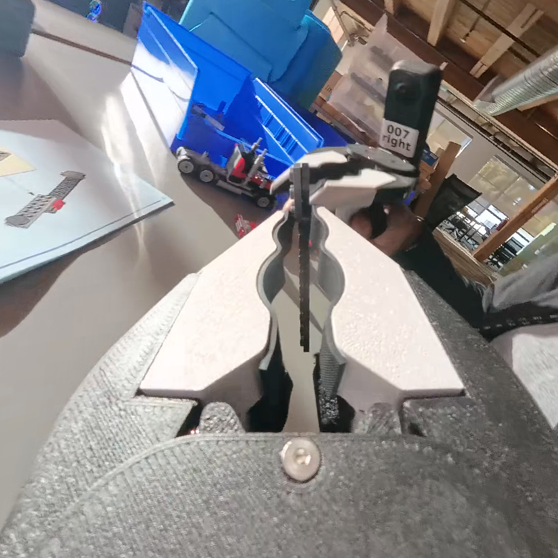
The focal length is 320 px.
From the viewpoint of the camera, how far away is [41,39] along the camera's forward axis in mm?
403

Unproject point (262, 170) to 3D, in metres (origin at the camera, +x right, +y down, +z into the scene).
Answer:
(-0.020, -0.139, 0.387)

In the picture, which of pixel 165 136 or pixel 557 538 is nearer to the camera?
pixel 557 538

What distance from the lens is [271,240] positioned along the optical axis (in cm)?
11.1

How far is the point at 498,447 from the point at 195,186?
0.360 meters

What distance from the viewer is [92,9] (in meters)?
2.648

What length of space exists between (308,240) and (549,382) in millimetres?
262

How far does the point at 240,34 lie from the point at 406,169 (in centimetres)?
63.1

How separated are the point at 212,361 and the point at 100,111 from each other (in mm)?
398

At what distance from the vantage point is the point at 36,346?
0.161m

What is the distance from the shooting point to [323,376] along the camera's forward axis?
252mm

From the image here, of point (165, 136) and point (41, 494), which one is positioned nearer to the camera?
point (41, 494)

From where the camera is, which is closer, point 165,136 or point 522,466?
point 522,466

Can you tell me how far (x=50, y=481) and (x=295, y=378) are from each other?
195mm

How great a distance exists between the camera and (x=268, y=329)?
8.0cm

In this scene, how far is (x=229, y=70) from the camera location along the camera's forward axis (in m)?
0.582

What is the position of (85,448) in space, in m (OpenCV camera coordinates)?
(-0.033, 0.029, 0.062)

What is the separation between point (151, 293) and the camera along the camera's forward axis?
0.724ft

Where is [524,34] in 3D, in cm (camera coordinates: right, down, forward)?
(349.3, -347.6, 389.8)

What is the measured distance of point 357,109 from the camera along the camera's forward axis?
1676 millimetres

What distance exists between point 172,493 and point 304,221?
0.346 ft
